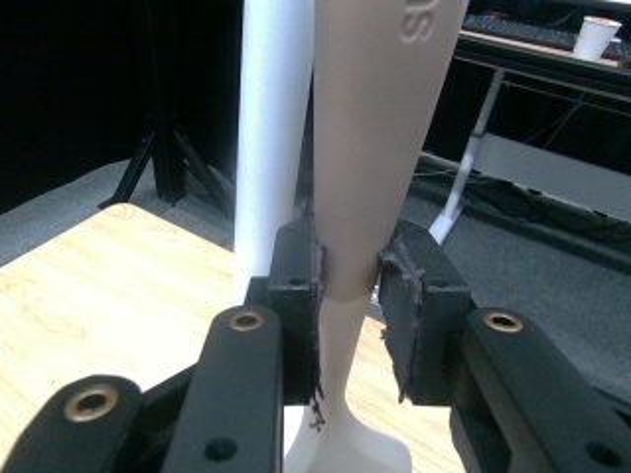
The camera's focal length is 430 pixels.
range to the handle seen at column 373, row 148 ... 0.08 m
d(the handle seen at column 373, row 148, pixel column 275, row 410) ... 0.05 m
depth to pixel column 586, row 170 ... 1.42 m
